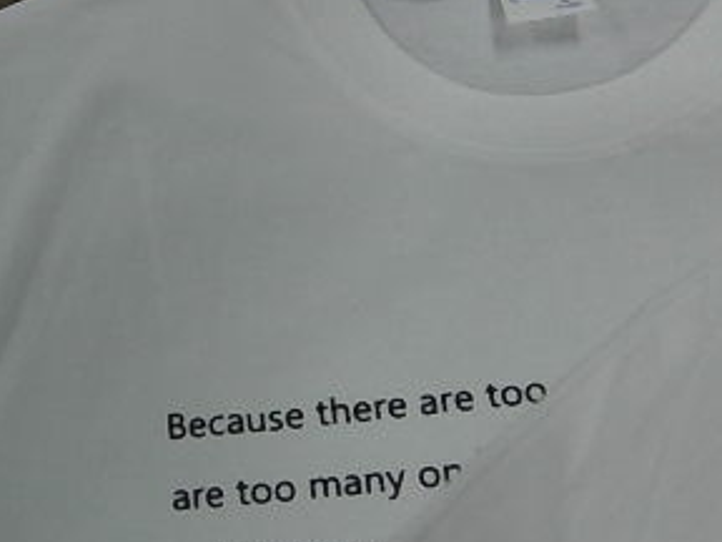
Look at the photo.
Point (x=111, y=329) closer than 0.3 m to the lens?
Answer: No
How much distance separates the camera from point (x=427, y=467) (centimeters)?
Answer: 38.3 cm
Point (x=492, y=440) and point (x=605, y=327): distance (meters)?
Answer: 0.052 m
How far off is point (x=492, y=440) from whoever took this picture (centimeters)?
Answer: 38.5 cm
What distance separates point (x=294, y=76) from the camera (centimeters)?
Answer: 41.3 cm
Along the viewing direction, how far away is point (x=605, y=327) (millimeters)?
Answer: 394 mm
